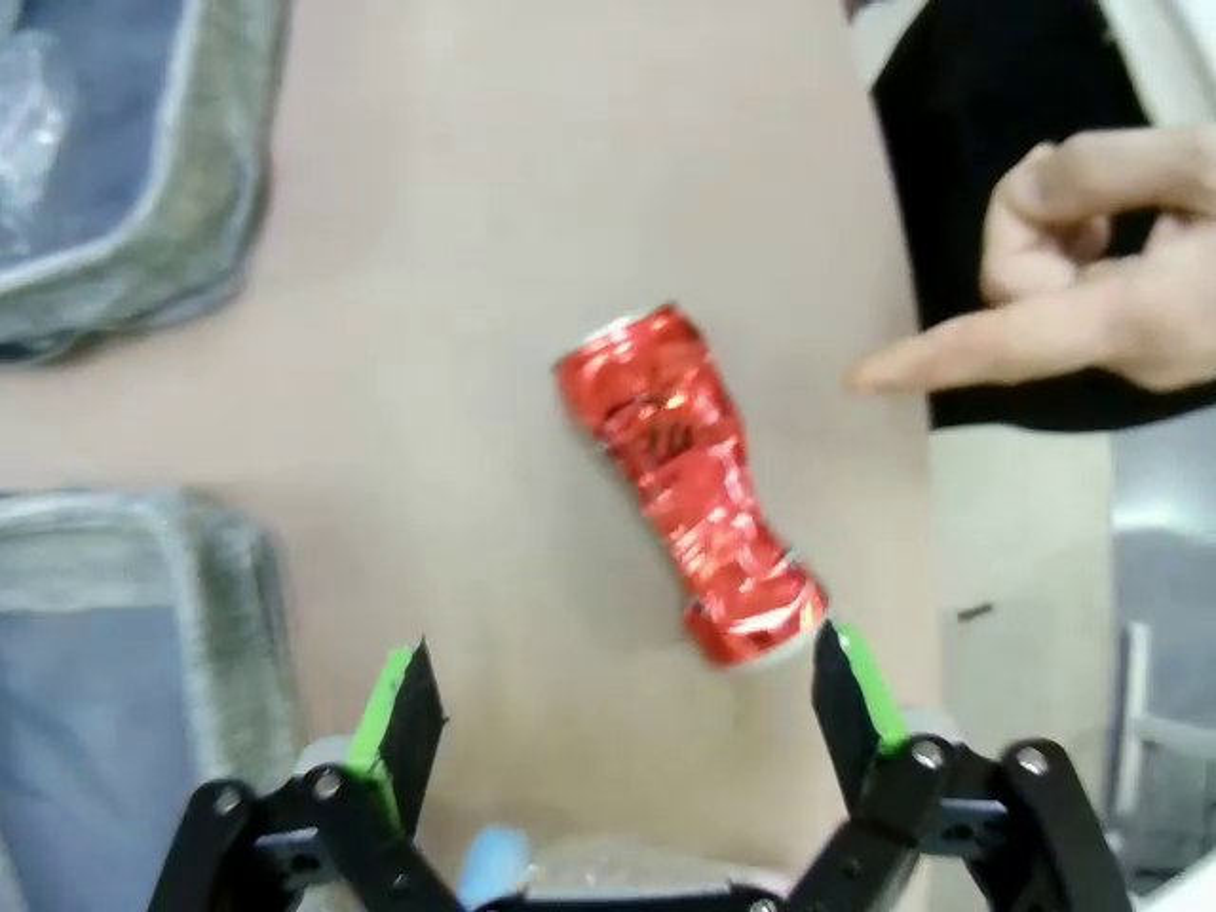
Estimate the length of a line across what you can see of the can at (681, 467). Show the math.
Physical span: about 12.0 cm
Edge pixels: (610, 325), (774, 653)
Span in the image = sqrt((774 - 610)^2 + (653 - 325)^2) = 367 px
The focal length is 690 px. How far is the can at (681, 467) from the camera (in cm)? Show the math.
Distance from the camera = focal length * physical span / span in the image = 690 * 12.0 / 367 = 22.6 cm
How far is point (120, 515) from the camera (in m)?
0.175
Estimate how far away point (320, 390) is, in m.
0.253
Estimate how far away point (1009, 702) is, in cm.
119.3
